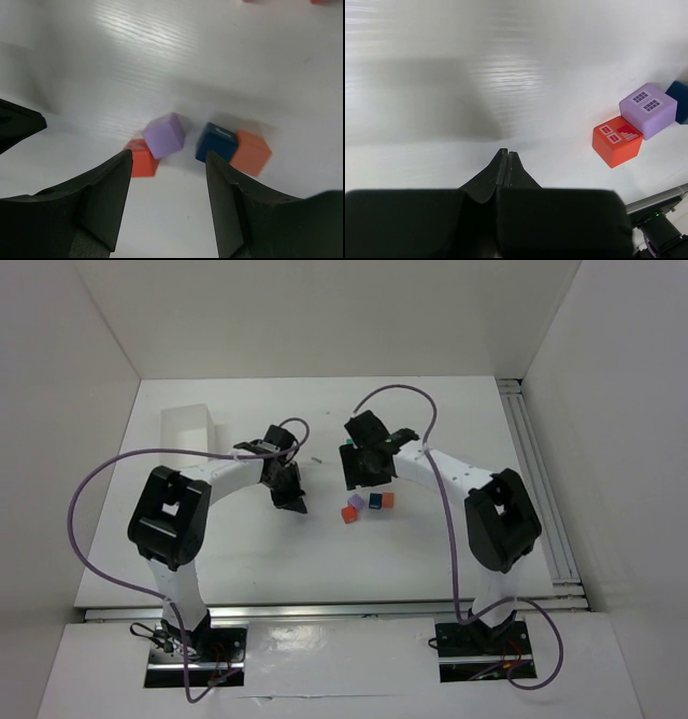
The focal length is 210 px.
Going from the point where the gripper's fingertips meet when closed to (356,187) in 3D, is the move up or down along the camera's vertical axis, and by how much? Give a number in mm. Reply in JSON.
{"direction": "down", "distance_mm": 20}

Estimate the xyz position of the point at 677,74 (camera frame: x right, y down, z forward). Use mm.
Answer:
(145, -51, 187)

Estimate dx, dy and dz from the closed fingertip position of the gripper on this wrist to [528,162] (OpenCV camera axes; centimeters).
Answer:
(1.6, 1.2, 3.9)

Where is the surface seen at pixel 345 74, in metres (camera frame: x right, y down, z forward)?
(-0.076, -0.025, 0.093)

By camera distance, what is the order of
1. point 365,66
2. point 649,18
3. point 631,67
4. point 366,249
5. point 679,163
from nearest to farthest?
point 366,249
point 365,66
point 649,18
point 631,67
point 679,163

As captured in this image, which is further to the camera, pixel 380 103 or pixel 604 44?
pixel 604 44

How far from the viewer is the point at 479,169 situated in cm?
17.0

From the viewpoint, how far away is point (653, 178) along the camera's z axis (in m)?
0.355

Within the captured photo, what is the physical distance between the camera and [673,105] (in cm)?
16.5

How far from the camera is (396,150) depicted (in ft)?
0.422

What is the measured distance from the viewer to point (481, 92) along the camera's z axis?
0.409ft

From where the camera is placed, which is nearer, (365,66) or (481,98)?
(365,66)

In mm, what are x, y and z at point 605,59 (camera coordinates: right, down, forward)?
(62, -49, 144)

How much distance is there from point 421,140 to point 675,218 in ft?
2.720

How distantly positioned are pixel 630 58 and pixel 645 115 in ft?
0.157

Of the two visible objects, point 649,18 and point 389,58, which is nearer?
point 389,58

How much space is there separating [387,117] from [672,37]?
201 mm

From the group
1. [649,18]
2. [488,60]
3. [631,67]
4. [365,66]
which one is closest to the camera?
[365,66]

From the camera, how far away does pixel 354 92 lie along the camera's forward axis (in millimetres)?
99

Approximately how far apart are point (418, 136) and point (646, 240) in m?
0.553

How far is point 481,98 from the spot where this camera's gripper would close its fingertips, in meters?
0.045

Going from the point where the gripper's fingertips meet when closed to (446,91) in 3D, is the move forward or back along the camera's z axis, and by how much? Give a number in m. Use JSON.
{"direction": "back", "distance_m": 0.033}

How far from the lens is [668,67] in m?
0.177

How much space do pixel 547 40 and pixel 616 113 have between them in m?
0.110

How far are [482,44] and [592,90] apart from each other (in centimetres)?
9.3

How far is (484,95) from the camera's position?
12.7 cm

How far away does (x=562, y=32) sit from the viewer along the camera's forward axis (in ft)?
0.391
